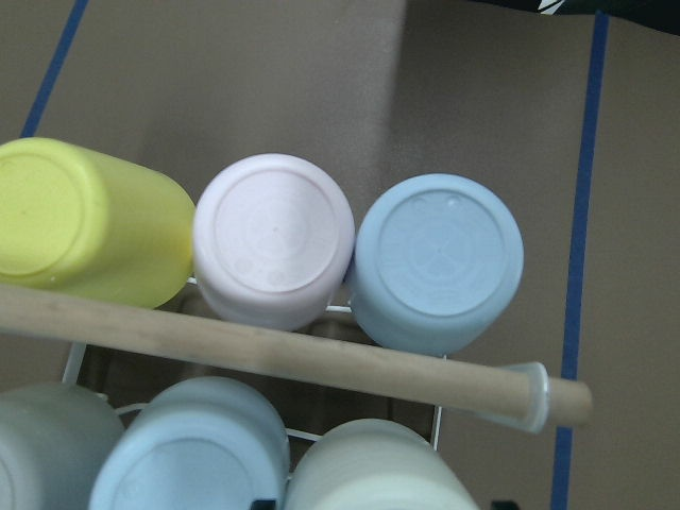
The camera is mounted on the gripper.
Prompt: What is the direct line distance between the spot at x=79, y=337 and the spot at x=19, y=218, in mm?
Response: Roughly 57 mm.

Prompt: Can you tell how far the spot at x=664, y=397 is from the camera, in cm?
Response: Looks like 31.0 cm.

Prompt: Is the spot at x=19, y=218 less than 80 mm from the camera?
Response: no

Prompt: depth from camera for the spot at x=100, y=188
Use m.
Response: It's roughly 0.178 m from the lens.

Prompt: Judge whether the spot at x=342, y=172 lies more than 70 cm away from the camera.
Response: no

